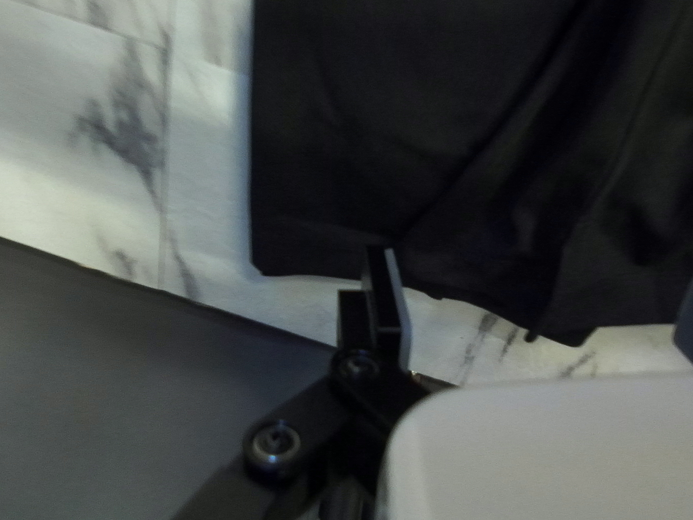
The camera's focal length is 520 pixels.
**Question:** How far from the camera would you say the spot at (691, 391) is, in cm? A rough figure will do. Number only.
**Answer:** 8

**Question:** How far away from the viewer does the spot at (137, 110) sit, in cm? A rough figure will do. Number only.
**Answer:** 24

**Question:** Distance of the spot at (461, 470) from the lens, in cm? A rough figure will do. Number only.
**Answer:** 7

